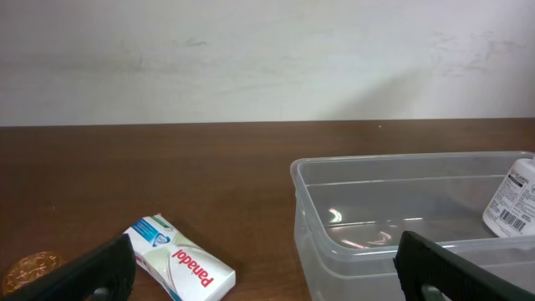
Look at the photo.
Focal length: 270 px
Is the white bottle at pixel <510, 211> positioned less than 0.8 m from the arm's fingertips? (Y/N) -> Y
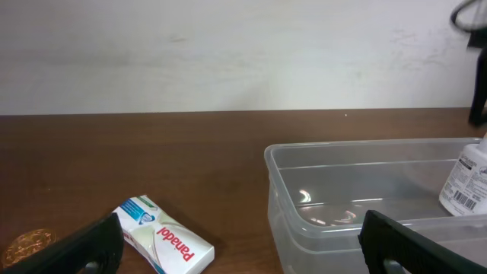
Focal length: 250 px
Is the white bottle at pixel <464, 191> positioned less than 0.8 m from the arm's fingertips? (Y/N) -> Y
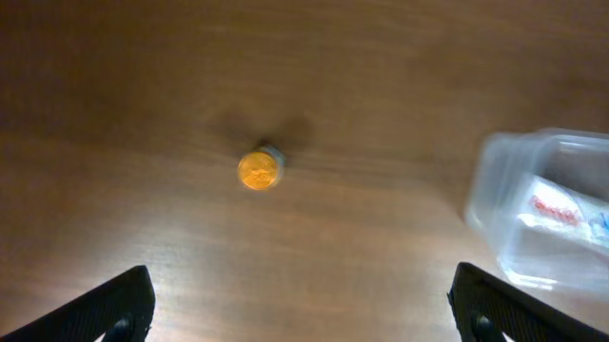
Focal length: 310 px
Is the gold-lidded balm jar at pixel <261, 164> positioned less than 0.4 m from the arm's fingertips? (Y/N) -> Y
